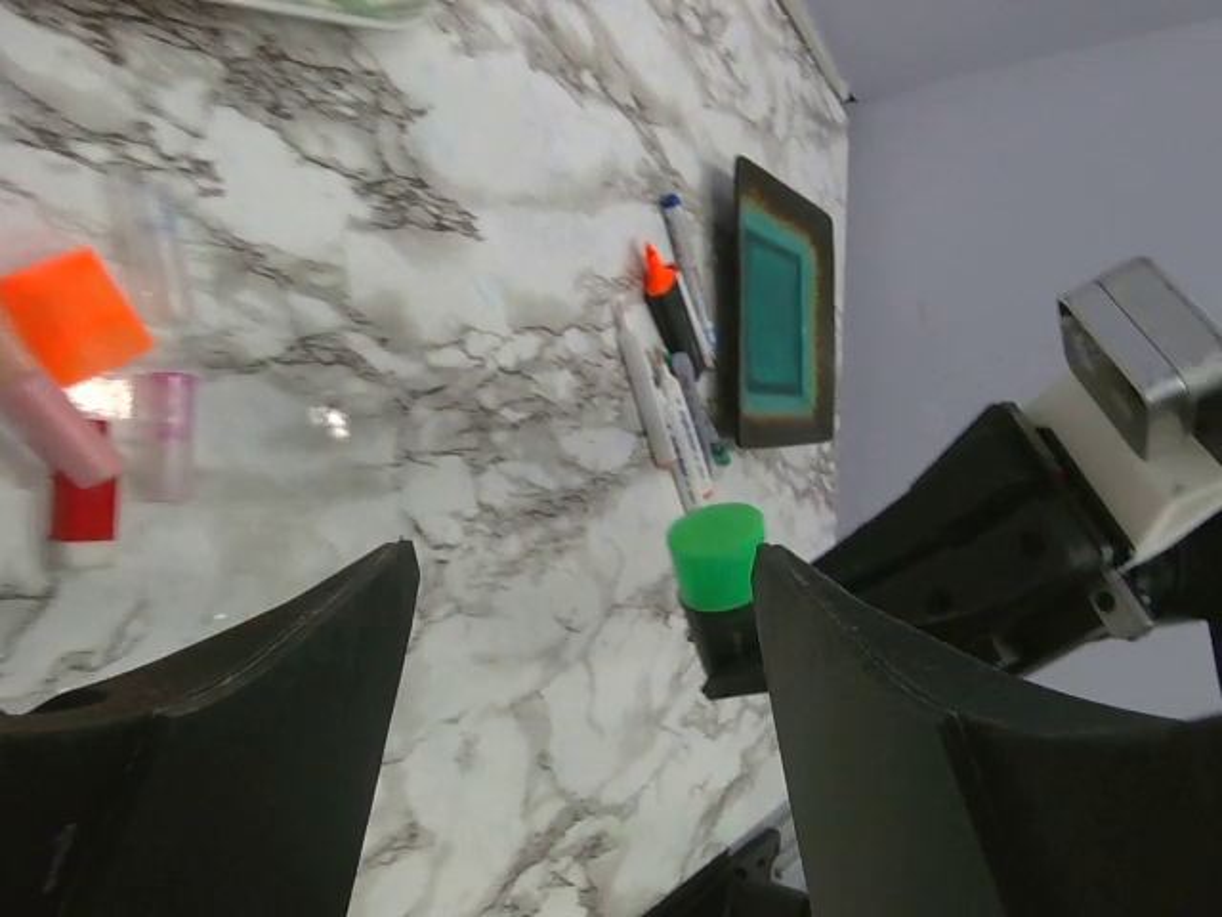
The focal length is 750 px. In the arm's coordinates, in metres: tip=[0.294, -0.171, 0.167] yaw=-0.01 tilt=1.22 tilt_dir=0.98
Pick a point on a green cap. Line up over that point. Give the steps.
Green cap: pixel (716, 556)
Going straight down, the gripper lands at: (190, 536)
Gap right in the picture ≈ 0.058 m
Gap up in the picture ≈ -0.003 m
Picture right, in the arm's axes = (cos(yaw), sin(yaw)) = (cos(-0.01), sin(-0.01)) = (1.000, -0.010)
Picture up, in the arm's axes = (-sin(yaw), cos(yaw)) = (0.010, 1.000)
Move = gap right × picture right + gap up × picture up = 0.058 × (1.000, -0.010) + (-0.003) × (0.010, 1.000) = (0.058, -0.004) m
Goal = tip + move = (0.294, -0.171) + (0.058, -0.004) = (0.352, -0.175) m
Distance to move = √(0.058² + (-0.004)²) = 0.058 m
Already lined up (within 0.02 m)? 0.058 ≥ 0.02, so no
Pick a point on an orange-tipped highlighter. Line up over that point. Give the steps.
Orange-tipped highlighter: pixel (659, 287)
Going straight down, the gripper lands at: (190, 536)
Gap right in the picture ≈ 0.268 m
Gap up in the picture ≈ 0.137 m
Picture right, in the arm's axes = (cos(yaw), sin(yaw)) = (cos(-0.01), sin(-0.01)) = (1.000, -0.010)
Picture up, in the arm's axes = (-sin(yaw), cos(yaw)) = (0.010, 1.000)
Move = gap right × picture right + gap up × picture up = 0.268 × (1.000, -0.010) + 0.137 × (0.010, 1.000) = (0.269, 0.134) m
Goal = tip + move = (0.294, -0.171) + (0.269, 0.134) = (0.563, -0.037) m
Distance to move = √(0.269² + 0.134²) = 0.301 m
Already lined up (within 0.02 m)? 0.301 ≥ 0.02, so no
